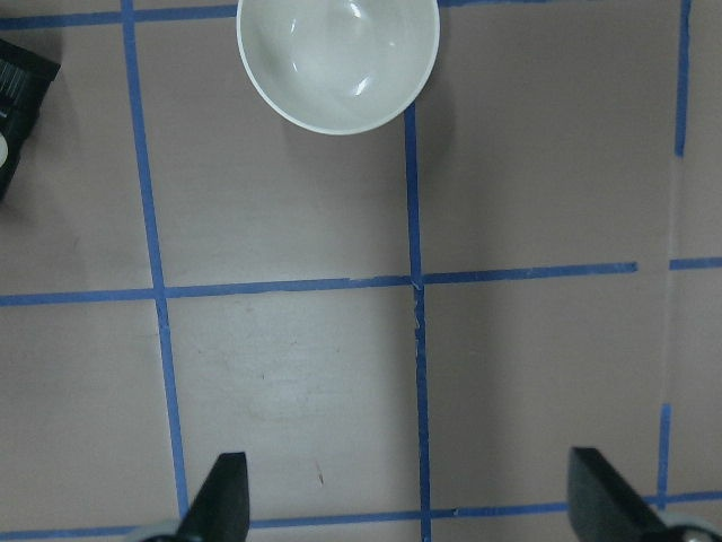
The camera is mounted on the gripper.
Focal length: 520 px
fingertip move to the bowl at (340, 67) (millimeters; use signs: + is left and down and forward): 36, -202, 319
